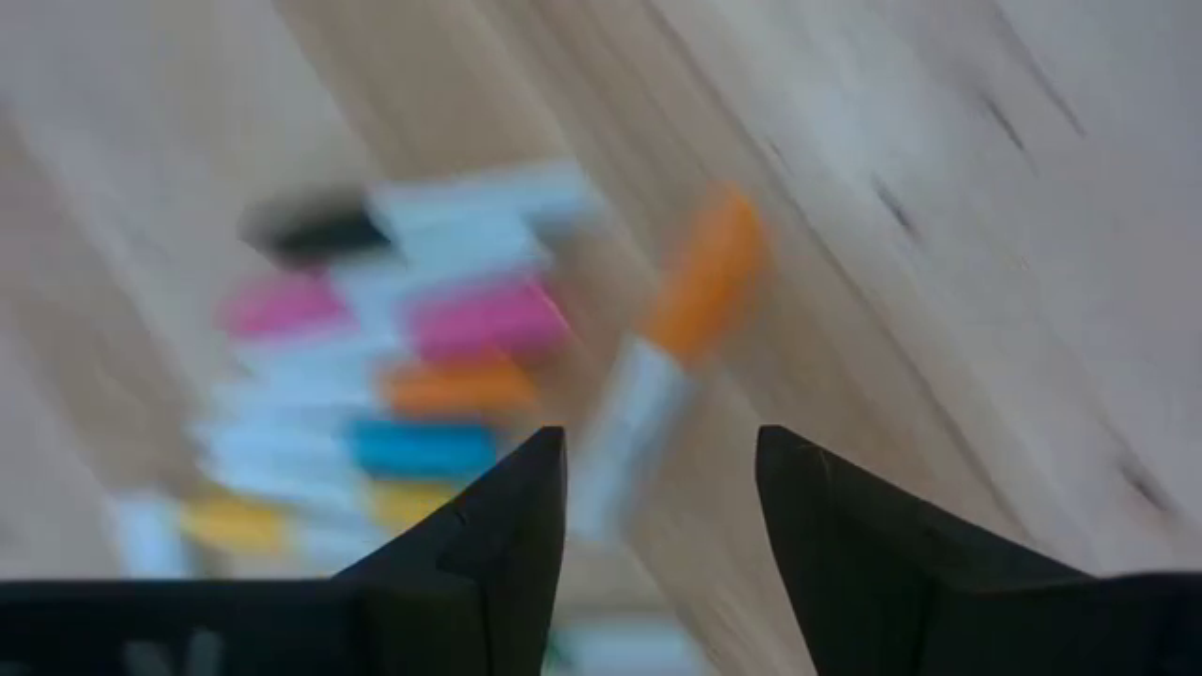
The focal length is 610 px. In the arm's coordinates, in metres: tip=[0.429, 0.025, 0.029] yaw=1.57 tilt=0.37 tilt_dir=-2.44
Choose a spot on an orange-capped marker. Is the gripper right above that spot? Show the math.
Orange-capped marker: at (671, 348)
Going straight down, the gripper lands at: (684, 406)
Gap right in the picture: about -0.003 m
Gap up in the picture: about 0.015 m
Picture right, in the arm's axes = (cos(yaw), sin(yaw)) = (cos(1.57), sin(1.57)) = (0.001, 1.000)
Picture up, in the arm's axes = (-sin(yaw), cos(yaw)) = (-1.000, 0.001)
Move = gap right * picture right + gap up * picture up = -0.003 * (0.001, 1.000) + 0.015 * (-1.000, 0.001) = (-0.015, -0.003) m
Goal = tip + move = (0.429, 0.025) + (-0.015, -0.003) = (0.414, 0.022) m
Length of the move = sqrt((-0.015)^2 + (-0.003)^2) = 0.015 m
Lined up (within 0.02 m)? 0.015 < 0.02, so yes
